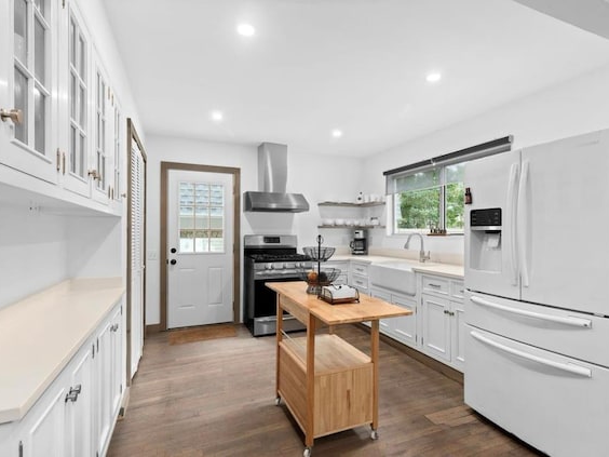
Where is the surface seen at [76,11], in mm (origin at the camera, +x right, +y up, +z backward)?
(-958, 912, -1343)

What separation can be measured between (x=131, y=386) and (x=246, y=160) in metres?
3.06

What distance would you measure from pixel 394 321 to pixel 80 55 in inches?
137

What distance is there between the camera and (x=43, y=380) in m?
0.87

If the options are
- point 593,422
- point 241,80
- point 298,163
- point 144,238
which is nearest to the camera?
point 593,422

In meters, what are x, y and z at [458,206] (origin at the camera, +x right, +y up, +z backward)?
(1.79, 0.25, -3.73)

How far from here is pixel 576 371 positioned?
1717mm

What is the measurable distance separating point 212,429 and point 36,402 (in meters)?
1.53

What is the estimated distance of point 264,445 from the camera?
6.47 ft

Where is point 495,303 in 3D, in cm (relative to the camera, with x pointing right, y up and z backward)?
(128, -50, -215)

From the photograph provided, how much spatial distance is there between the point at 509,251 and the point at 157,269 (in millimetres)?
3851

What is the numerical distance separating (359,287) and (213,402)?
2.42 meters

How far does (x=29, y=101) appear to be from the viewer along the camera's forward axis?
0.96 meters

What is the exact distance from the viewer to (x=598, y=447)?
165cm

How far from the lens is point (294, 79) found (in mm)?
2634

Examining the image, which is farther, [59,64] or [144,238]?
[144,238]

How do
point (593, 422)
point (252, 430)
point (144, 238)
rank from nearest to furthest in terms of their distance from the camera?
point (593, 422)
point (252, 430)
point (144, 238)

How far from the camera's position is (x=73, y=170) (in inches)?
53.1

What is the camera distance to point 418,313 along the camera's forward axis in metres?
3.24

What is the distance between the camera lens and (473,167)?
2374 mm

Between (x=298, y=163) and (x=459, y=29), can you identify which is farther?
(x=298, y=163)

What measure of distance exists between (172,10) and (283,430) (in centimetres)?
267
